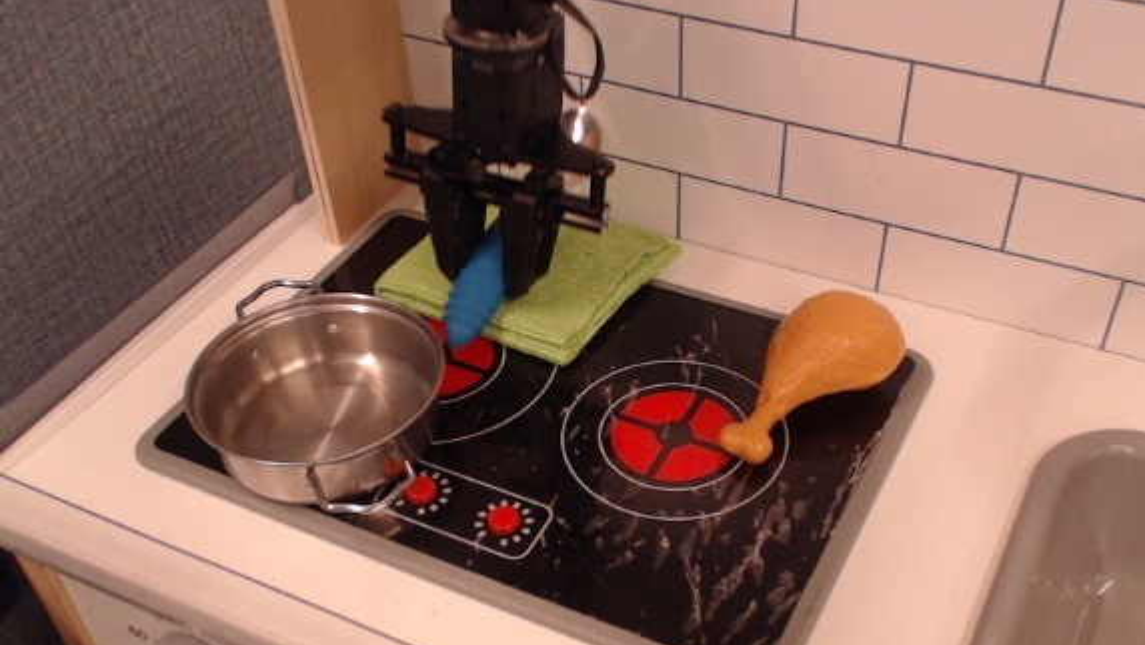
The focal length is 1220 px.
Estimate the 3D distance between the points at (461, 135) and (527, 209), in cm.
3.9
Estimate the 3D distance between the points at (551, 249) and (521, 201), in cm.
4.1
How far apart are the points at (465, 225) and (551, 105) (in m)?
0.064
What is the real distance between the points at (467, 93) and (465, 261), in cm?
8.3
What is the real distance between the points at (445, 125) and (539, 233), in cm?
5.9
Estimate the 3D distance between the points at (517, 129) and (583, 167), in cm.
3.0
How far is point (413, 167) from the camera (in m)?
0.516
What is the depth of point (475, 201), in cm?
52.9
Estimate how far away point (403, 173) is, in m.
0.520
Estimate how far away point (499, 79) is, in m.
0.469
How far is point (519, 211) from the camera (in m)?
0.496
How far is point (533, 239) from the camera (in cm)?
50.2
